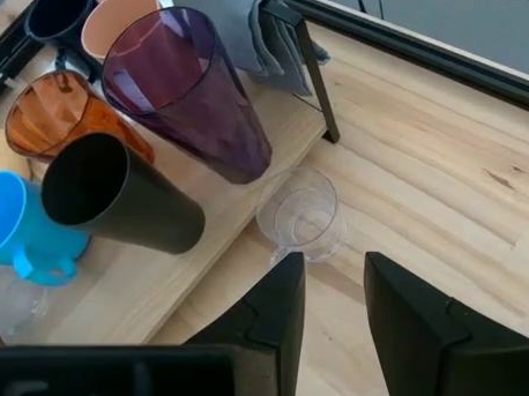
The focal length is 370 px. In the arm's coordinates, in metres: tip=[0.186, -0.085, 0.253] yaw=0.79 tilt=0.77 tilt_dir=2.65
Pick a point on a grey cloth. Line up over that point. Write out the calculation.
Grey cloth: pixel (259, 39)
Spot straight below the gripper: (390, 322)
Error right in the picture: about -0.078 m
Error up in the picture: about 0.208 m
Picture right, in the arm's axes = (cos(yaw), sin(yaw)) = (cos(0.79), sin(0.79)) = (0.704, 0.710)
Picture up, in the arm's axes = (-sin(yaw), cos(yaw)) = (-0.710, 0.704)
Move = error right * picture right + error up * picture up = -0.078 * (0.704, 0.710) + 0.208 * (-0.710, 0.704) = (-0.203, 0.091) m
Goal = tip + move = (0.186, -0.085) + (-0.203, 0.091) = (-0.017, 0.006) m
Distance to move = sqrt((-0.203)^2 + 0.091^2) = 0.222 m
Already lined up (within 0.02 m)? 0.222 >= 0.02, so no
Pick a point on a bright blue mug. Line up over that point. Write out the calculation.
Bright blue mug: pixel (5, 194)
Spot straight below the gripper: (390, 322)
Error right in the picture: about -0.357 m
Error up in the picture: about 0.116 m
Picture right, in the arm's axes = (cos(yaw), sin(yaw)) = (cos(0.79), sin(0.79)) = (0.704, 0.710)
Picture up, in the arm's axes = (-sin(yaw), cos(yaw)) = (-0.710, 0.704)
Move = error right * picture right + error up * picture up = -0.357 * (0.704, 0.710) + 0.116 * (-0.710, 0.704) = (-0.334, -0.172) m
Goal = tip + move = (0.186, -0.085) + (-0.334, -0.172) = (-0.148, -0.257) m
Distance to move = sqrt((-0.334)^2 + (-0.172)^2) = 0.376 m
Already lined up (within 0.02 m)? 0.376 >= 0.02, so no
